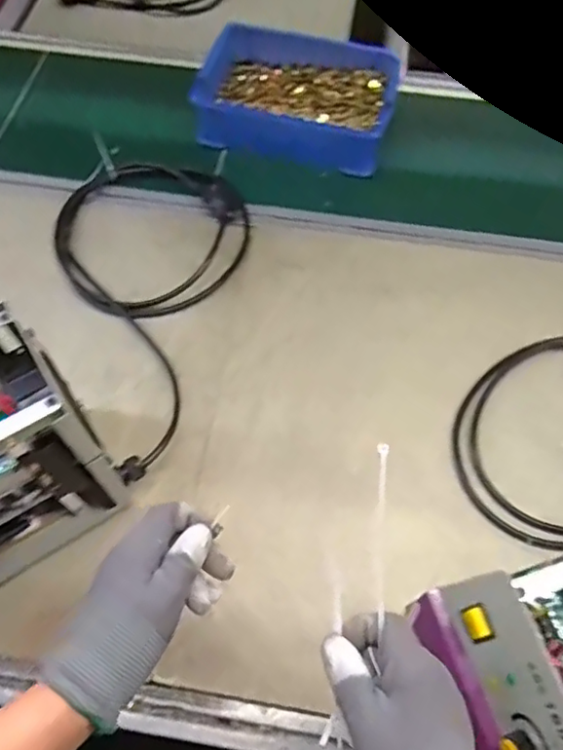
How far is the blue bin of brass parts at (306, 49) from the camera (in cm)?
94.0
